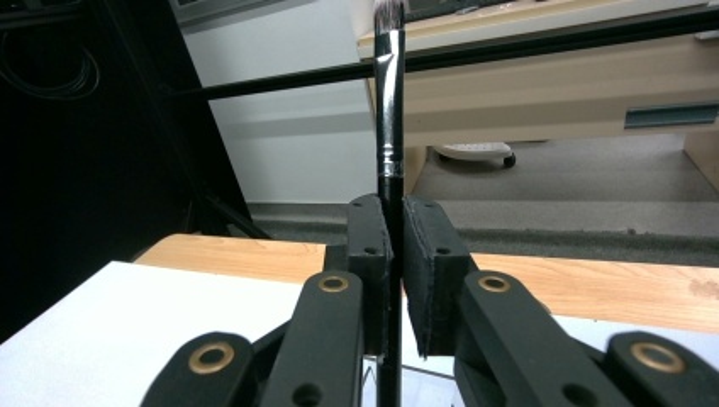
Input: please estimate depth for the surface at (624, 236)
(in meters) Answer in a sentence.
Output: The surface at (624, 236) is at a depth of 1.219 m.
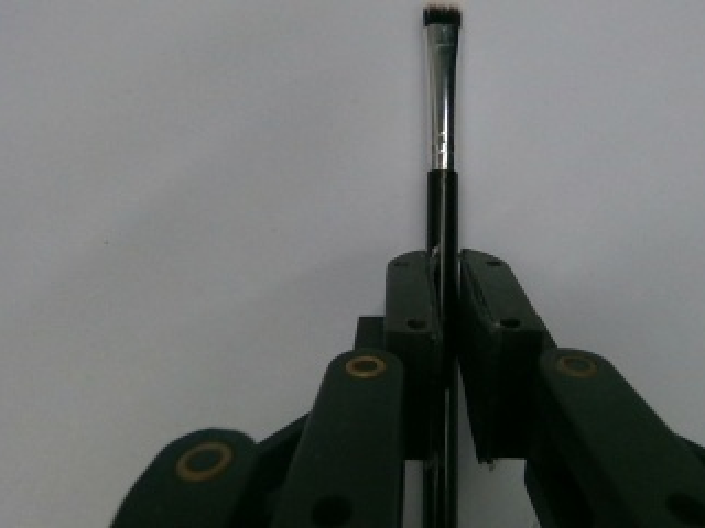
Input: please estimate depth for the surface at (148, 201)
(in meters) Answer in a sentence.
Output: The surface at (148, 201) is at a depth of 0.127 m.
